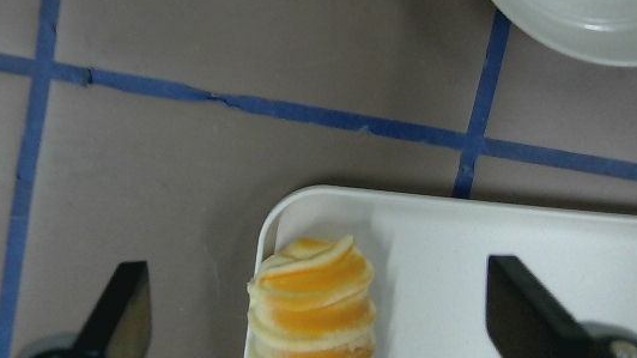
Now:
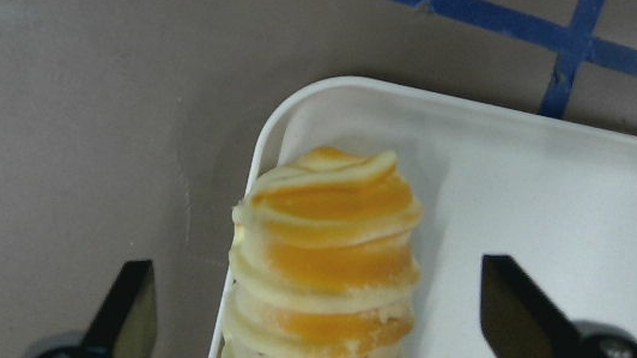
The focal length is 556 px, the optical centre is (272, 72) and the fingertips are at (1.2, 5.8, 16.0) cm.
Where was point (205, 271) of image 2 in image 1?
[233, 323]
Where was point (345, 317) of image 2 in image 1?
[325, 352]
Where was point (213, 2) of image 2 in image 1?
[221, 144]
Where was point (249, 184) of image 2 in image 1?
[256, 265]
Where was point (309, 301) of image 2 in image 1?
[300, 344]
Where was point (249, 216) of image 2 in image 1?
[258, 291]
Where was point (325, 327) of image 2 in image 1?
out of view
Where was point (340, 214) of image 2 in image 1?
[317, 286]
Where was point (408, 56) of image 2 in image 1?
[358, 165]
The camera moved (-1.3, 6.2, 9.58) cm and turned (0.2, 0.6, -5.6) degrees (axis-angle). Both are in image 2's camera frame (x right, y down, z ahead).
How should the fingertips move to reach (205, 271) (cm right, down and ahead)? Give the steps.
Same point in image 1: (233, 323)
Lens distortion: small
Without the rotation = (233, 323) rotated by (-0.2, -0.6, 5.6) degrees = (203, 320)
Shift in y = 320 − 271 = 49 px
Pixels from centre = 320 − 72 = 248 px
Depth = (focal length × move down − pixels from centre × move ahead) / shift = (556 × 6.2 − 248 × 9.58) / 49 = (3447.2 − 2375.84) / 49 = 1071.36 / 49 = 21.9 cm
Right of the camera = (x − centre x) × depth / focal length = (205 − 272) × 21.9 / 556 = -2.6 cm
Down from the camera = (y − centre y) × depth / focal length = (271 − 72) × 21.9 / 556 = 7.8 cm
Offset = (right, down, depth) − fingertips = (-2.6, 7.8, 21.9) − (1.2, 5.8, 16.0) = (-3.8, 2.0, 5.9) cm
Would closing now pinch that exact spot? no
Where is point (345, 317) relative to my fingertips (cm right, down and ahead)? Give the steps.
Same point in image 1: (325, 352)
Lens distortion: small
Without the rotation = (325, 352) rotated by (-0.2, -0.6, 5.6) degrees = (292, 358)
Shift in x = 292 − 345 = -53 px
Pixels from centre = 292 − 272 = 20 px
Depth = (focal length × move right − pixels from centre × move ahead) / shift = (556 × (-1.3) − 20 × 9.58) / (-53) = (-722.8 − 191.6) / (-53) = -914.4 / (-53) = 17.3 cm
Right of the camera = (x − centre x) × depth / focal length = (345 − 272) × 17.3 / 556 = 2.3 cm
Down from the camera = (y − centre y) × depth / focal length = (317 − 72) × 17.3 / 556 = 7.6 cm
Offset = (right, down, depth) − fingertips = (2.3, 7.6, 17.3) − (1.2, 5.8, 16.0) = (1.1, 1.8, 1.3) cm
Would closing now pinch that exact spot? no
